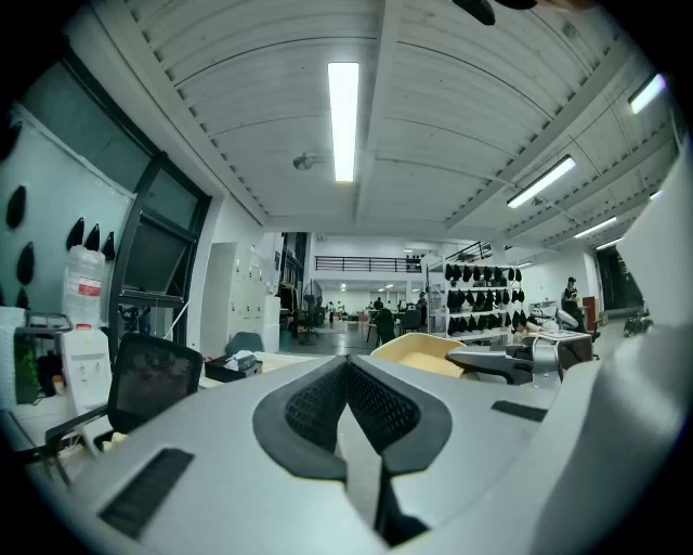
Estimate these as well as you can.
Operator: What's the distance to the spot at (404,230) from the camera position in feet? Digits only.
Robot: 12.9
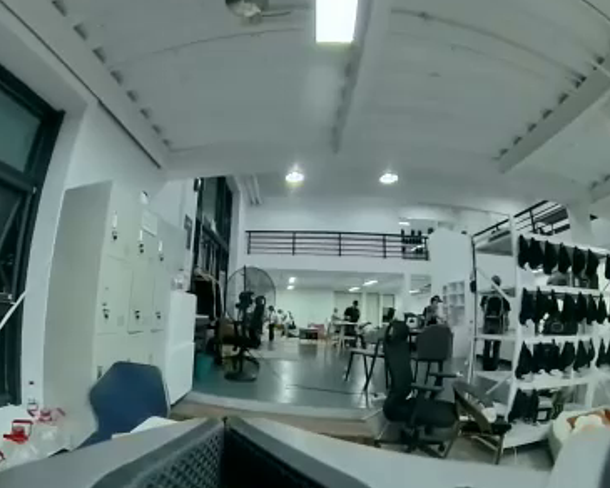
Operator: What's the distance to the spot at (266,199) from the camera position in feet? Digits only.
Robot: 21.0
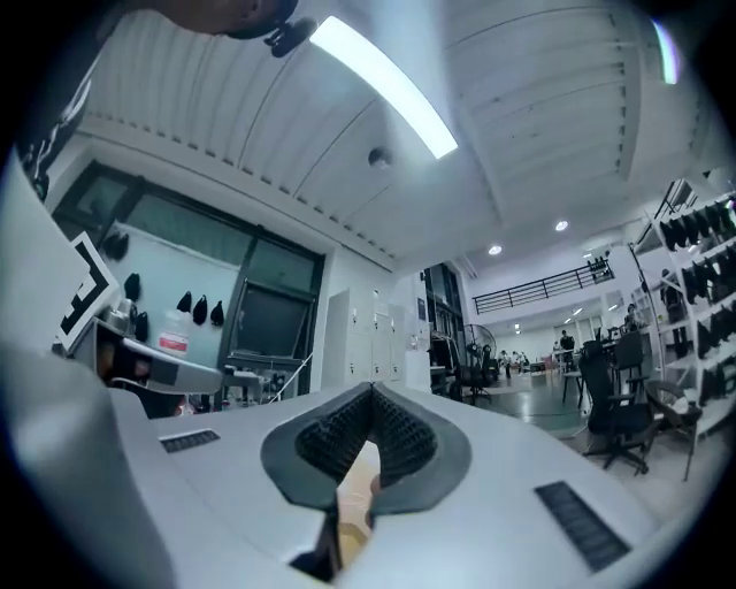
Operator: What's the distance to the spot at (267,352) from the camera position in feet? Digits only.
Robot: 7.2
